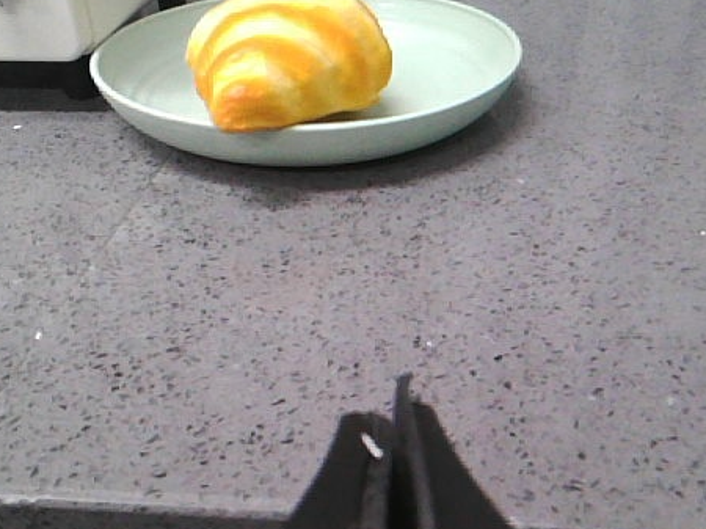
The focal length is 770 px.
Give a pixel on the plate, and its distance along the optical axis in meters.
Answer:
(458, 55), 0.396 meters

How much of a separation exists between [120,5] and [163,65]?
33 mm

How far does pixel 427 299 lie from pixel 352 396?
0.160ft

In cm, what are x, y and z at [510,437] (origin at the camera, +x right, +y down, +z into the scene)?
(3.9, 4.3, 19.1)

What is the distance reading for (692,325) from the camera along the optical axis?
224 mm

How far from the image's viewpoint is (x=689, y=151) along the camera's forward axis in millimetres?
321

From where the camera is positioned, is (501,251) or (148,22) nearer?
(501,251)

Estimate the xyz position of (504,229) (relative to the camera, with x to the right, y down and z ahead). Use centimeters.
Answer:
(5.4, -1.2, 27.2)

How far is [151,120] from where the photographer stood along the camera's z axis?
30.0cm

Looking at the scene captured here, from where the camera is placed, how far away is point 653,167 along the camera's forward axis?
309 mm

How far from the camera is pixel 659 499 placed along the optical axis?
0.174 metres

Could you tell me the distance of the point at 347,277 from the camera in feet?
0.825

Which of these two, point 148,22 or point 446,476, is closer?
point 446,476

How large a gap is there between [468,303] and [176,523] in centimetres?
10.6

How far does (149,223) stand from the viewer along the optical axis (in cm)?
28.4

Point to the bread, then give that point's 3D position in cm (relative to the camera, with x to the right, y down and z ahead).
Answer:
[287,52], at (-2.3, -7.6, 27.7)

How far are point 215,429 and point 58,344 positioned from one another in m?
0.062

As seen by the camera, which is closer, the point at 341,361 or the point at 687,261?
the point at 341,361

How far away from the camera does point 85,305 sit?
0.797 ft
